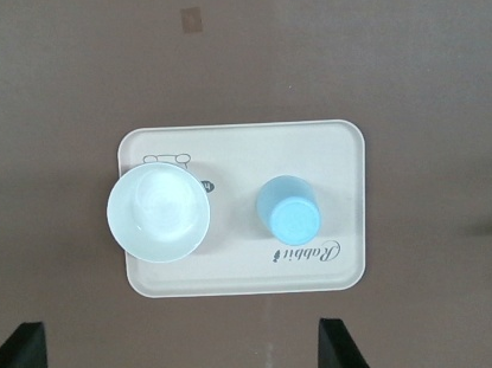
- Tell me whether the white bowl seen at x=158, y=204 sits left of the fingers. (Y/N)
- Y.
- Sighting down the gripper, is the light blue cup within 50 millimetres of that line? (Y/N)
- N.
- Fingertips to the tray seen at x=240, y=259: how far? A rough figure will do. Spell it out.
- Four hundred thirty-eight millimetres.
